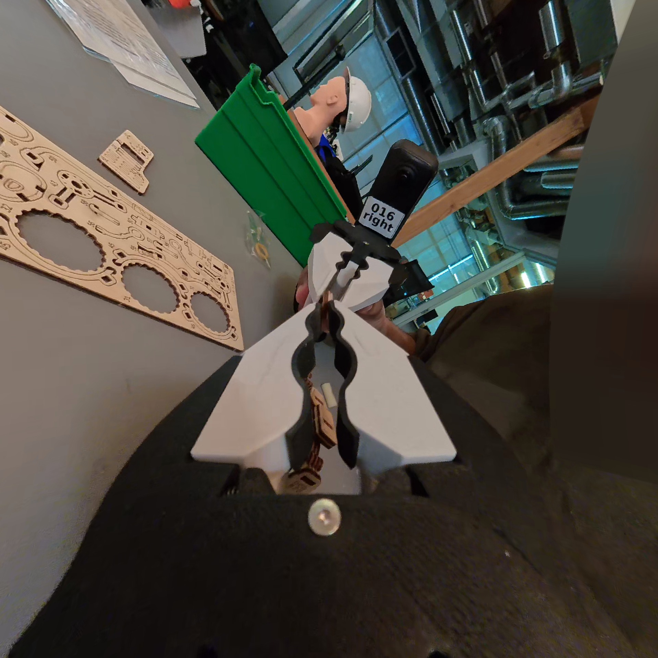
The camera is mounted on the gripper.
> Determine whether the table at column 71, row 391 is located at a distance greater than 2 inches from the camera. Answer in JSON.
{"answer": true}
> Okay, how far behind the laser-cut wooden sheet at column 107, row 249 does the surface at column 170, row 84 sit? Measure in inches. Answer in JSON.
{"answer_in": 8.2}
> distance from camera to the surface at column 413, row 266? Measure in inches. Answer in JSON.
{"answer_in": 93.2}
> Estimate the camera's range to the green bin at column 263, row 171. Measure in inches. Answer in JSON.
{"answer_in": 14.0}
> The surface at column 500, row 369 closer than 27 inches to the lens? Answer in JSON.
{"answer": true}
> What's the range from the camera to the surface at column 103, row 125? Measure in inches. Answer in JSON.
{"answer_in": 7.9}
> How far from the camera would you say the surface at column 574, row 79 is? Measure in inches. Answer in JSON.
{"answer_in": 84.2}
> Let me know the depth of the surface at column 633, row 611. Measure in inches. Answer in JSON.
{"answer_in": 6.0}
